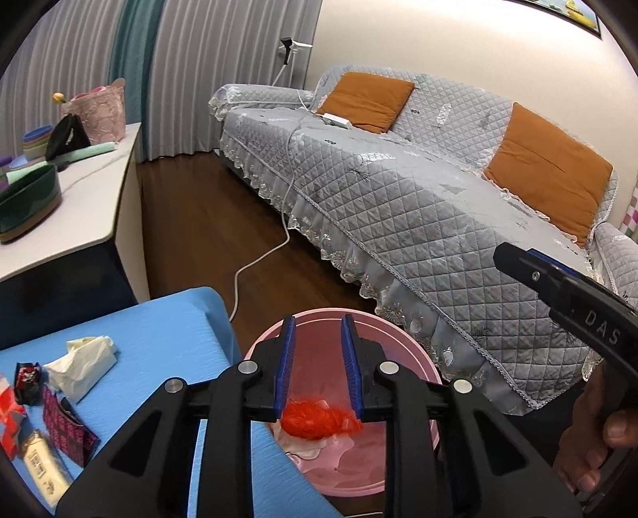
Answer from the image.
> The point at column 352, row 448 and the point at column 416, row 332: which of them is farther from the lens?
The point at column 416, row 332
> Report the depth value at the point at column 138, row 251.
Roughly 15.2 in
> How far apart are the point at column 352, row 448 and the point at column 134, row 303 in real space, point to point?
Roughly 18.6 in
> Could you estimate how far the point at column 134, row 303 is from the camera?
Roughly 9.4 in
